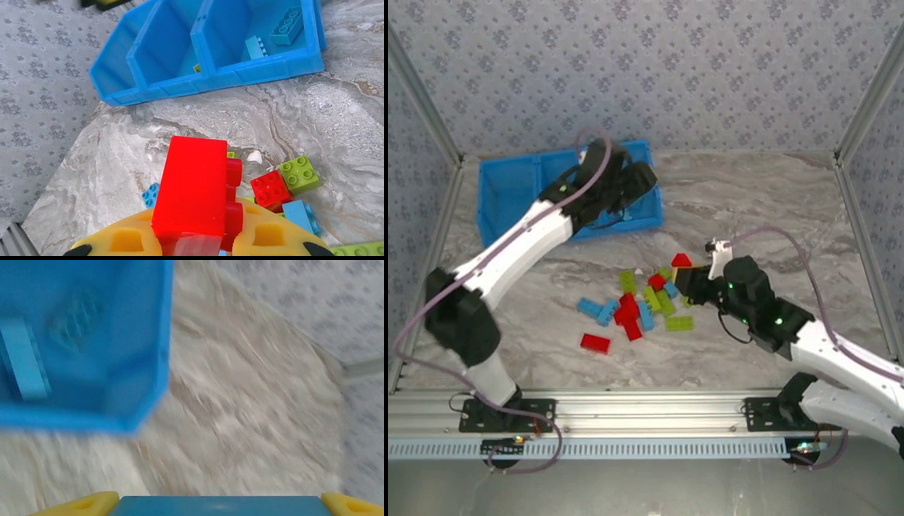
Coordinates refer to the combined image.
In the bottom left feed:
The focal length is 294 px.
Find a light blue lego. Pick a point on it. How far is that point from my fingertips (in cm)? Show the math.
Where the fingertips would meet: pixel (218, 511), depth ≈ 9.3 cm
Light blue lego: pixel (23, 359), depth ≈ 24.8 cm
Ahead = object depth - fingertip depth = 24.8 - 9.3 = 15.5 cm
Right of the fingertips ≈ -16.5 cm
Down from the fingertips ≈ -7.0 cm
Total distance = sqrt(ahead^2 + right^2 + down^2) = sqrt(15.5^2 + (-16.5)^2 + (-7.0)^2) = 23.7 cm
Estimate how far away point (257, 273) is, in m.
0.490
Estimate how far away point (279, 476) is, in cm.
50.4
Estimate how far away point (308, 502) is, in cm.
8.6
